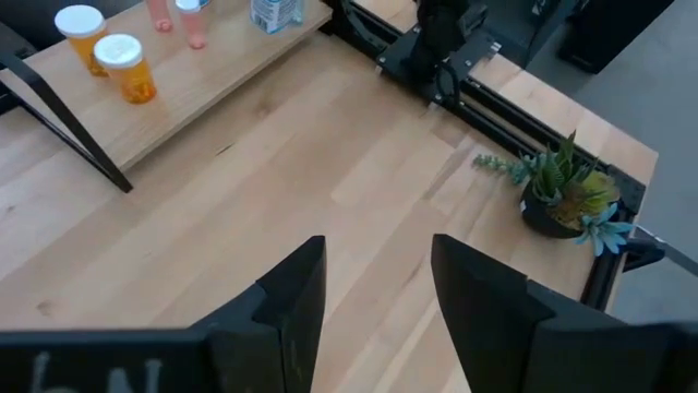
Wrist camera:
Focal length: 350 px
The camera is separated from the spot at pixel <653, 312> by 52.8 inches.
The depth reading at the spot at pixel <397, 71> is 21.9 inches.
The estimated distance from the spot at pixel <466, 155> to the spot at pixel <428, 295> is 8.9 inches.
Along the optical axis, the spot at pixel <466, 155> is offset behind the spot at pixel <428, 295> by 4.4 inches.
